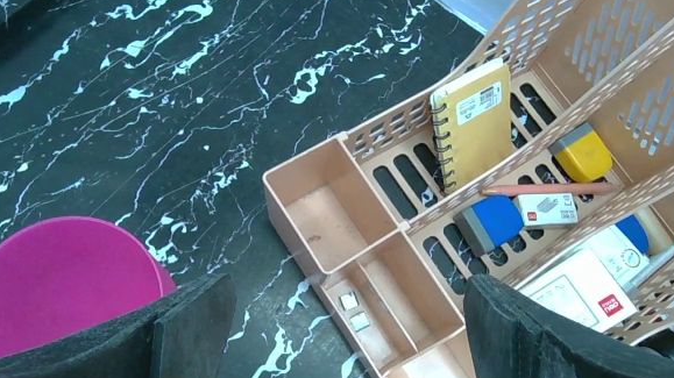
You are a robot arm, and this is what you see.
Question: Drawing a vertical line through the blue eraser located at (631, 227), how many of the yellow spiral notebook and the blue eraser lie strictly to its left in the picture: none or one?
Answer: one

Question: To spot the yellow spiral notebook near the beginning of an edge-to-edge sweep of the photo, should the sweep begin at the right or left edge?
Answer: right

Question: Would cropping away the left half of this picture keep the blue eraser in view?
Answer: yes

